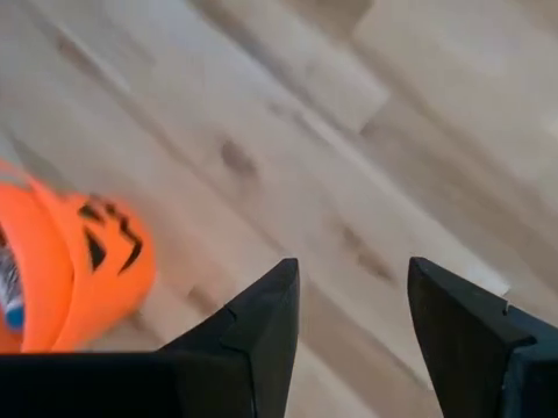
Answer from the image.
Query: In the direction the fingers point, how far is the orange basket at (77,237) ahead of the jaws, in cm?
Result: Roughly 11.4 centimeters
Query: To get my fingers lined up with the orange basket at (77,237), which way and how far do I move sideways, in cm?
Result: Left 16.2 centimeters
